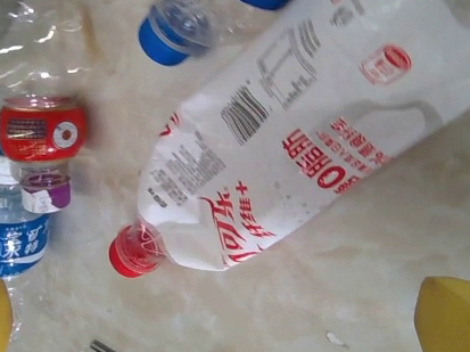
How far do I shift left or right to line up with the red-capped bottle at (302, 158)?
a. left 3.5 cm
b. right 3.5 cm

b. right 3.5 cm

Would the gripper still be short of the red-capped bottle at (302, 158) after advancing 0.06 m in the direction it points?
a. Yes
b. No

a. Yes

